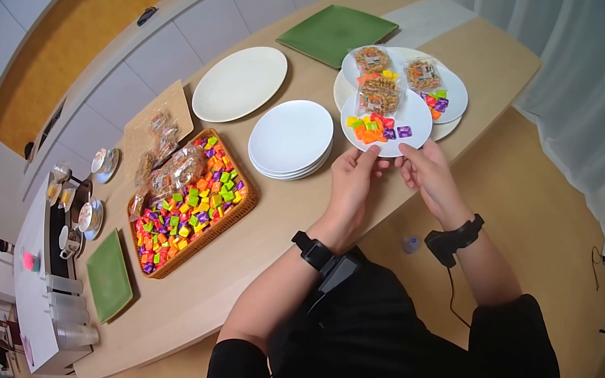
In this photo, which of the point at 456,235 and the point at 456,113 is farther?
the point at 456,113

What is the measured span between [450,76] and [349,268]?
19.02 inches

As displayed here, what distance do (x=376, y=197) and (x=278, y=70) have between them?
42.1 centimetres

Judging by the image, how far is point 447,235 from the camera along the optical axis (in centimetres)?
34.9

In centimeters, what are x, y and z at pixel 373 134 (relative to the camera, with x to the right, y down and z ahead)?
(12.7, -9.7, 42.6)

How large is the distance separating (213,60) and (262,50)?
0.973ft

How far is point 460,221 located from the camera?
0.337 m

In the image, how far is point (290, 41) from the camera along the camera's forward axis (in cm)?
69.6

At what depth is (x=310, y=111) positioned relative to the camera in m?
0.492

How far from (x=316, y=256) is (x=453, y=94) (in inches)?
17.99

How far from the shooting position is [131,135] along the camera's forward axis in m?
0.719

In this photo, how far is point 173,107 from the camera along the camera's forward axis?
2.348ft

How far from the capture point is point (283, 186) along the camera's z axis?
20.44 inches

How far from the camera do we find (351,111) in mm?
459

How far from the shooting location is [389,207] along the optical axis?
45.5 centimetres

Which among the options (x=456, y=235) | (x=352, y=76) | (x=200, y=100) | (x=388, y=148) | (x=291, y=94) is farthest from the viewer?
(x=200, y=100)

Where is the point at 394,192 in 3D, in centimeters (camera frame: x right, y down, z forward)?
(17.7, 0.6, 45.6)

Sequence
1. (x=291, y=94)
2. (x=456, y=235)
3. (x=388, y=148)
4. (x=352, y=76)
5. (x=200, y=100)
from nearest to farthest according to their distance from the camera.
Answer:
(x=456, y=235), (x=388, y=148), (x=352, y=76), (x=291, y=94), (x=200, y=100)

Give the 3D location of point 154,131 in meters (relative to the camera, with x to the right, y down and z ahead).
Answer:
(-0.471, -0.181, 0.679)

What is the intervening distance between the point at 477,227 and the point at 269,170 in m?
0.390

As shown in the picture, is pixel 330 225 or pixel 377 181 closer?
pixel 330 225

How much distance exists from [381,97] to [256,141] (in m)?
0.265
